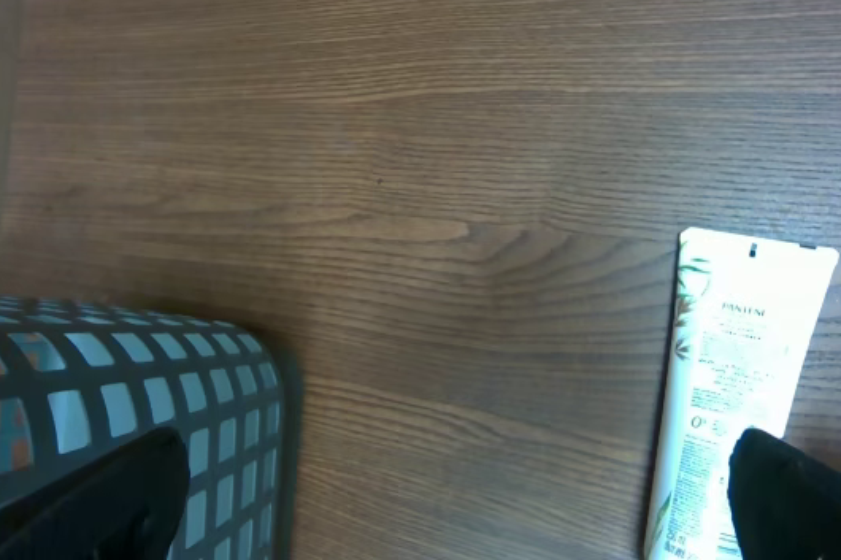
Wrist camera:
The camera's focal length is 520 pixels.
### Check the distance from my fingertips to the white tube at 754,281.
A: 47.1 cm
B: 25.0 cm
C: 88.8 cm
B

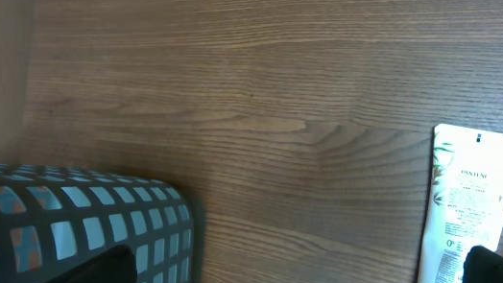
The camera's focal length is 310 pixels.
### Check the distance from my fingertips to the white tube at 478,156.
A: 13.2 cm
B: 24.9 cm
B

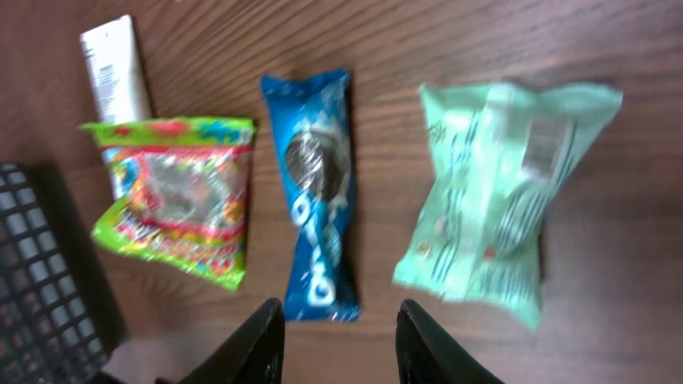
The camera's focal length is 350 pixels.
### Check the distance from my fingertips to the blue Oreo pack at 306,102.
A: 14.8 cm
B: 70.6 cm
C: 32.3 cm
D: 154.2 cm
A

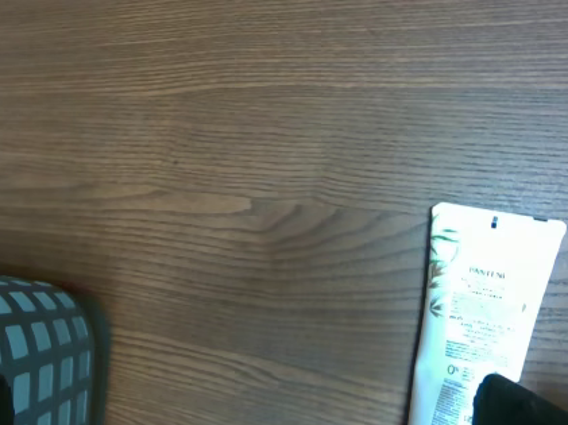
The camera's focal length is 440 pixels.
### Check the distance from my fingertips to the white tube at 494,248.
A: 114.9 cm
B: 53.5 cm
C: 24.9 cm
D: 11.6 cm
C

